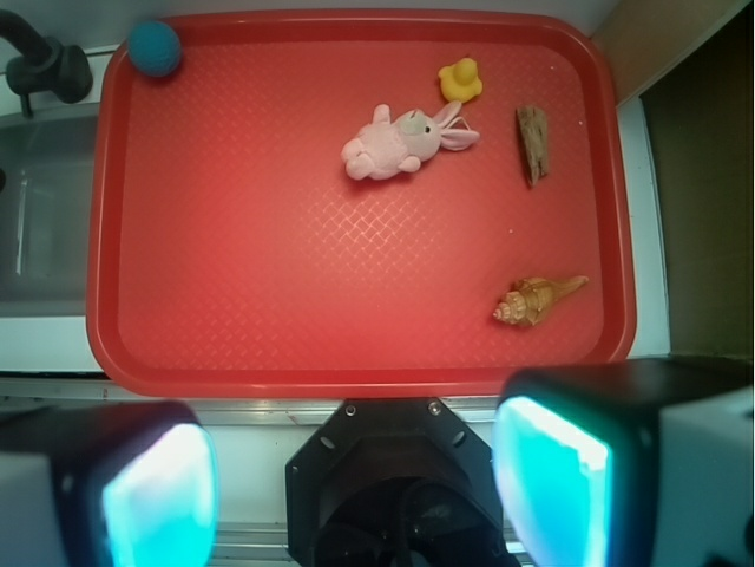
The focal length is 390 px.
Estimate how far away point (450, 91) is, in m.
0.292
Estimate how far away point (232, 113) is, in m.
0.301
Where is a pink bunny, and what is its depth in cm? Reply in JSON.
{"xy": [395, 142], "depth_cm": 27.3}
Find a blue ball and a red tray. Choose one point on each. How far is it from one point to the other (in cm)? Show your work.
Blue ball: at (155, 46), depth ≈ 27.8 cm
Red tray: at (295, 273), depth ≈ 29.2 cm
Gap in the image plane ≈ 20.2 cm
Depth gap = 29.2 - 27.8 = 1.4 cm
Total distance = √(gap in the image plane² + depth gap²) = √(20.2² + 1.4²) = 20.2 cm
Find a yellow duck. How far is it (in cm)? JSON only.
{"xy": [461, 79], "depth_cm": 28.7}
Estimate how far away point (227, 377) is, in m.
0.279
